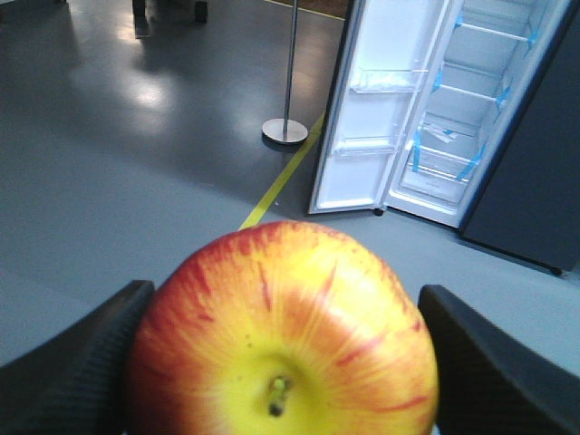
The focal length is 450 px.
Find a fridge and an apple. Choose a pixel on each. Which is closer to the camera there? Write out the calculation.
Fridge: pixel (433, 82), depth ≈ 181.9 cm
Apple: pixel (283, 330), depth ≈ 8.9 cm
Depths: 8.9 < 181.9
Closer: apple
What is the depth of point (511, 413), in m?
0.074
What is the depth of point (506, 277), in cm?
191.9
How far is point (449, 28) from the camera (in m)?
1.682
